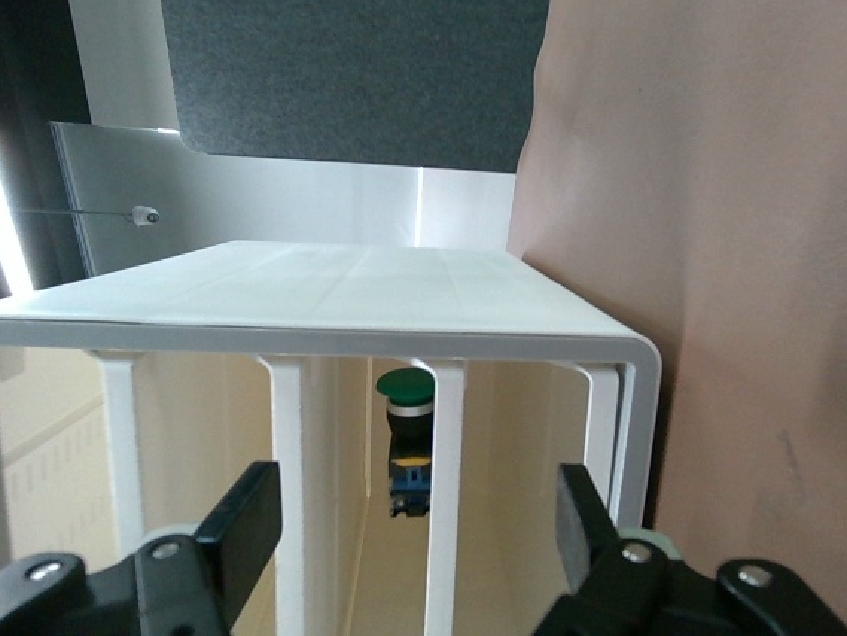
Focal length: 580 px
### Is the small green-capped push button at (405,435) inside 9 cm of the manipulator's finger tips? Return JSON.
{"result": false}

